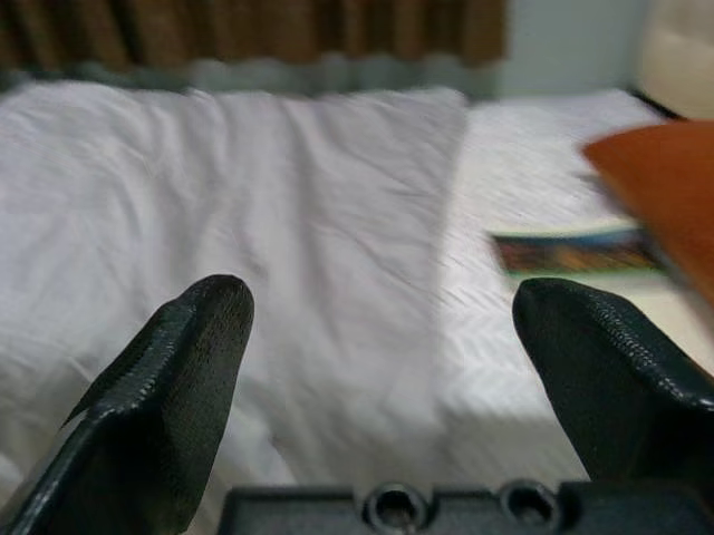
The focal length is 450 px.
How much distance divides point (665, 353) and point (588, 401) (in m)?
0.016

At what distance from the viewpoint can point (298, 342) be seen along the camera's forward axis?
43.8 cm

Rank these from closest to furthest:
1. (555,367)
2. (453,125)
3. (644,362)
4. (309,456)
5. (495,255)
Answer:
(644,362), (555,367), (309,456), (495,255), (453,125)

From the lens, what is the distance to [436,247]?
586 millimetres

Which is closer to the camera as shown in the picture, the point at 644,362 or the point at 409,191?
the point at 644,362

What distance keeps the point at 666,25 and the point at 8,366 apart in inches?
48.68

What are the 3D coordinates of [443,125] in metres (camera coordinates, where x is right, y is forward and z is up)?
(0.176, 0.923, 0.279)

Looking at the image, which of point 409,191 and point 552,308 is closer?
point 552,308

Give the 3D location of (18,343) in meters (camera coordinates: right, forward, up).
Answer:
(-0.377, 0.499, -0.091)

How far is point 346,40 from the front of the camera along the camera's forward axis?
1030mm

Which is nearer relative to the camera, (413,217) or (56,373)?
(56,373)

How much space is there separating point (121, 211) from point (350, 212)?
1.173 ft

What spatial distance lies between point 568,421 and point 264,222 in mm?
584

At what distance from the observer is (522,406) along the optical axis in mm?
411

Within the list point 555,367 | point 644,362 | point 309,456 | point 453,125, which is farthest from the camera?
point 453,125

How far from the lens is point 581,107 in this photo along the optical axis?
1017 millimetres

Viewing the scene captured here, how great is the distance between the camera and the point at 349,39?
102.1cm

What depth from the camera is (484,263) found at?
56.5 cm

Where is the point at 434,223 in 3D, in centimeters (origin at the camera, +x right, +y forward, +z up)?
(10.7, 62.9, 5.3)

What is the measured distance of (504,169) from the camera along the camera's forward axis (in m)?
0.798

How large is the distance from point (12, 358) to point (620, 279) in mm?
688

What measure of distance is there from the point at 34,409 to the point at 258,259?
0.944ft

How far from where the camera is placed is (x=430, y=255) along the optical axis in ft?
1.828
